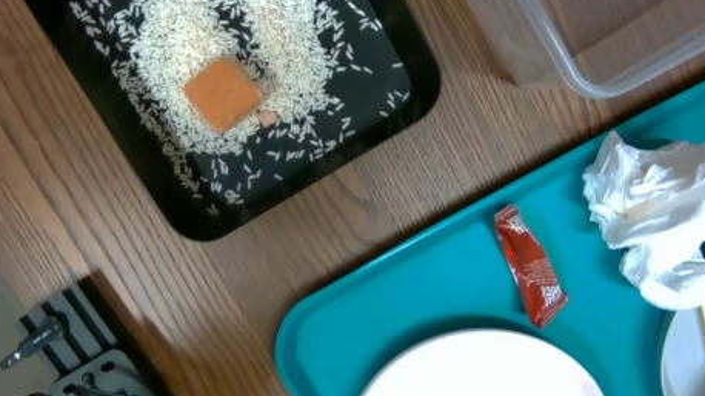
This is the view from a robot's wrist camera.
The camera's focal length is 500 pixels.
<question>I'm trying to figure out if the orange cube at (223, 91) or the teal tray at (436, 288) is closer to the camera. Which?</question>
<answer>The nearer one is the orange cube.</answer>
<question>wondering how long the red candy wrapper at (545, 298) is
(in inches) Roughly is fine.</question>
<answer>I make the red candy wrapper at (545, 298) about 3 inches.</answer>
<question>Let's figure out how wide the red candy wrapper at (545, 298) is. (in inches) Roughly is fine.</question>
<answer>It's about 1 inch across.</answer>
